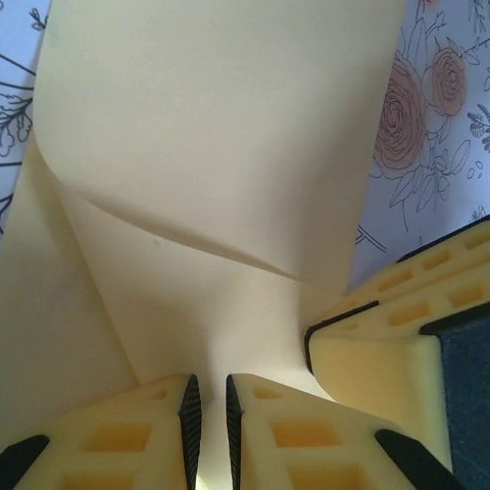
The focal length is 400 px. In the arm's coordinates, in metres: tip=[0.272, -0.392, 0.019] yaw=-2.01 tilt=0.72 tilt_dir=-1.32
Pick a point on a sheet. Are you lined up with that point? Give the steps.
Sheet: pixel (211, 133)
Spot straight below the gripper: (204, 387)
Error right in the image ≈ 0.002 m
Error up in the image ≈ 0.061 m
Image right, in the arm's axes = (cos(yaw), sin(yaw)) = (cos(-2.01), sin(-2.01)) = (-0.425, -0.905)
Image up, in the arm's axes = (-sin(yaw), cos(yaw)) = (0.905, -0.425)
Move = error right × image right + error up × image up = 0.002 × (-0.425, -0.905) + 0.061 × (0.905, -0.425) = (0.054, -0.028) m
New position = tip + move = (0.272, -0.392) + (0.054, -0.028) = (0.326, -0.420) m
Length of the move = √(0.054² + (-0.028)²) = 0.061 m
Lined up (within 0.02 m)? 0.061 ≥ 0.02, so no
